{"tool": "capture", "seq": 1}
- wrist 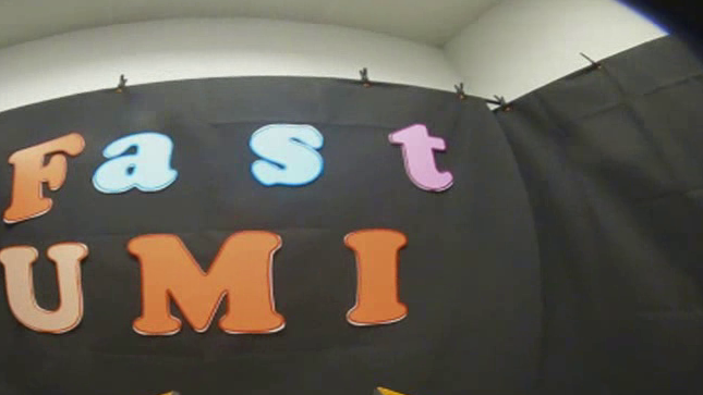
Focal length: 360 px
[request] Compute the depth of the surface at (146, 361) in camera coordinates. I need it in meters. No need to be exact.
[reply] roughly 0.66 meters
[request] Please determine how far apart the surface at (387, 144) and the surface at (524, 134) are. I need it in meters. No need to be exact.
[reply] roughly 0.60 meters
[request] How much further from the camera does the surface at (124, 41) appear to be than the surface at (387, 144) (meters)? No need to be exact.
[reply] roughly 0.58 meters
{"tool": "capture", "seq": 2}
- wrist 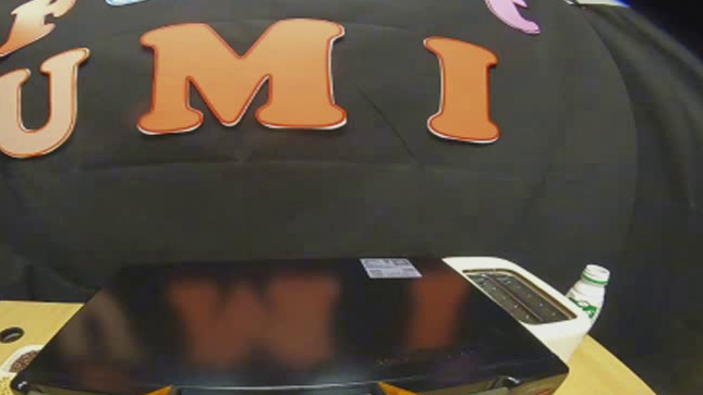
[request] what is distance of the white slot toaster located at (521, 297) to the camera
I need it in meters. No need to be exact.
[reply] roughly 0.42 meters
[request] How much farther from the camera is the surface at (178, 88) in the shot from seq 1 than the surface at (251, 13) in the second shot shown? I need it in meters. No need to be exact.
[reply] 0.33 meters
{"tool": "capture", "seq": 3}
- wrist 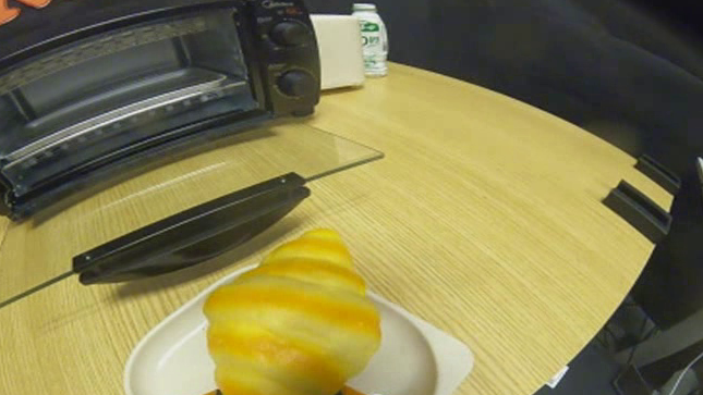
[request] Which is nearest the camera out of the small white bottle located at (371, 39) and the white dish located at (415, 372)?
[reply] the white dish
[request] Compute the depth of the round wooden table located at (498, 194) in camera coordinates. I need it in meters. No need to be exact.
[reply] roughly 0.30 meters
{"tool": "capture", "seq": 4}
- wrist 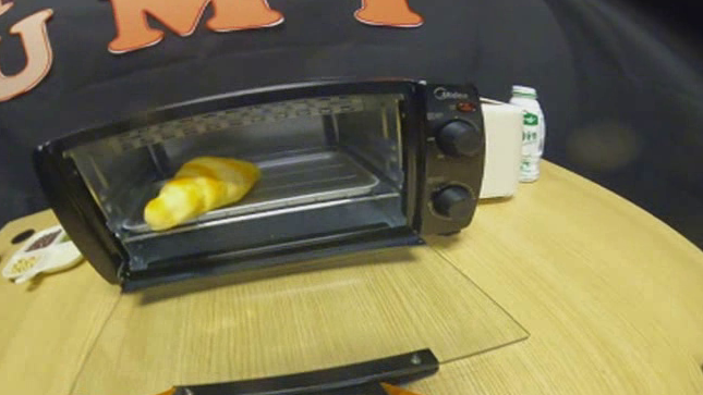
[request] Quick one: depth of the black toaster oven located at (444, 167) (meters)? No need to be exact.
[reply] roughly 0.31 meters
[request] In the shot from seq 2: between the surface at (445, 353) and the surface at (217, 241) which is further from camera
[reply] the surface at (217, 241)
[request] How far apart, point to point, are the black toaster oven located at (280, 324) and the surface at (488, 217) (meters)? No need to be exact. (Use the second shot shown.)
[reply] roughly 0.68 meters
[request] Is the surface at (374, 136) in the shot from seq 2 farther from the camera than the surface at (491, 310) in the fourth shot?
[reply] yes
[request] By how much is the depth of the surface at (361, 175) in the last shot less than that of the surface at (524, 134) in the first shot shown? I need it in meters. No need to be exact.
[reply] 0.86 meters
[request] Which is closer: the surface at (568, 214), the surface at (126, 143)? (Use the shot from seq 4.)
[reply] the surface at (126, 143)
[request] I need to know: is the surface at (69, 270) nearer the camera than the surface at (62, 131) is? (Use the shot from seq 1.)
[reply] yes
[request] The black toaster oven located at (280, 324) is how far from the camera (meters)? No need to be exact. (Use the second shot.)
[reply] roughly 0.23 meters
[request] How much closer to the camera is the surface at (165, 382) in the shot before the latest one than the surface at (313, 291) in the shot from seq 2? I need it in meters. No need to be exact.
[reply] 0.14 meters
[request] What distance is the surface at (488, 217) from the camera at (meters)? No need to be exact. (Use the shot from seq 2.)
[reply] roughly 0.79 meters
